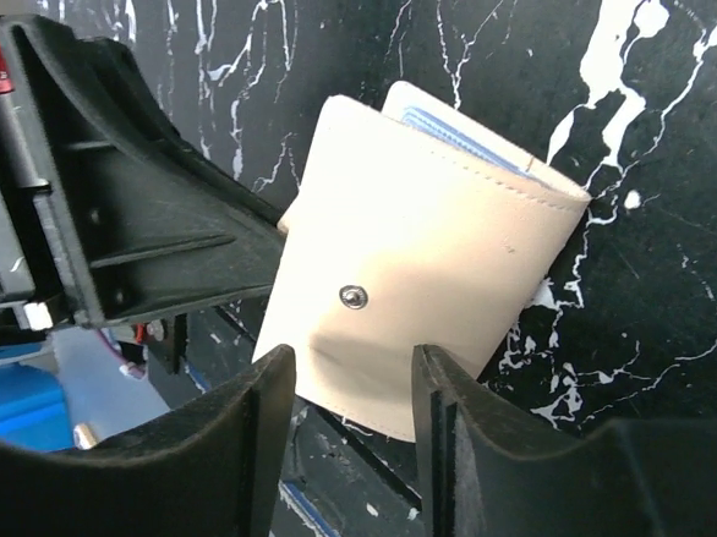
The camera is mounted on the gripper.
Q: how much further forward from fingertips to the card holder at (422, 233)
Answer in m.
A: 0.014 metres
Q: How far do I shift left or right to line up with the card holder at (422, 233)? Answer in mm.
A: Right by 20 millimetres
